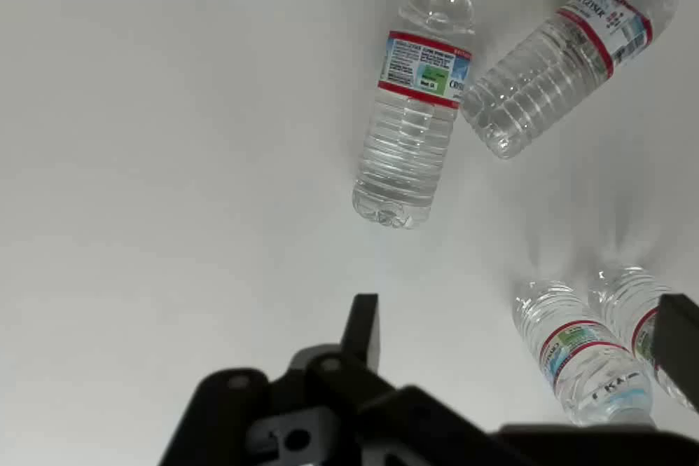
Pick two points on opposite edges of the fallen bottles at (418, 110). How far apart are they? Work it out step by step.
True span ≈ 6.0 cm
Edge pixels: (375, 101), (455, 119)
Span in pixels = √((455 - 375)² + (119 - 101)²) = 82 px
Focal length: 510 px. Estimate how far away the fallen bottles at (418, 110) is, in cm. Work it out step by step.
Distance = focal length · true span / span in pixels = 510 · 6.0 / 82 = 37.3 cm
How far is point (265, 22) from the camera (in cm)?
40.3
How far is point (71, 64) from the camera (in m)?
0.402
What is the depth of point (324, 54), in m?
0.414
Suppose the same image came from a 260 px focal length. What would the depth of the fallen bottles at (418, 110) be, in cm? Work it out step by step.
Distance = focal length · true span / span in pixels = 260 · 6.0 / 82 = 19.0 cm
